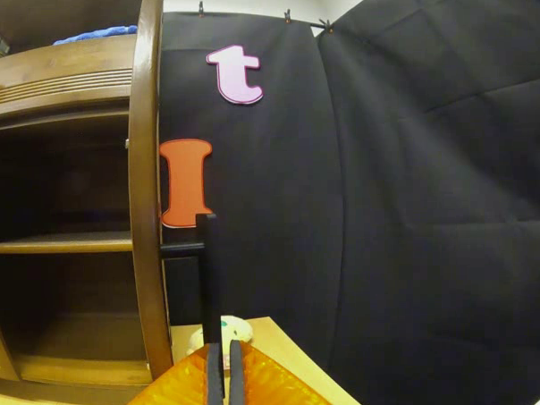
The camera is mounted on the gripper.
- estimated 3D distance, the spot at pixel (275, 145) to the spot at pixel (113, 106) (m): 0.768
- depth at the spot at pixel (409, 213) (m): 0.847
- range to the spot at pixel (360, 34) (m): 0.959
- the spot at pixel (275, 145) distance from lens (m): 1.074
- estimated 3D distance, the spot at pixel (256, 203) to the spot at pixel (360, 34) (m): 0.920
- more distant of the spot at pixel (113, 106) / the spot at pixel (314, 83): spot at pixel (314, 83)
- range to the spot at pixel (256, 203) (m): 1.050
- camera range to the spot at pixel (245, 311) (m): 1.037
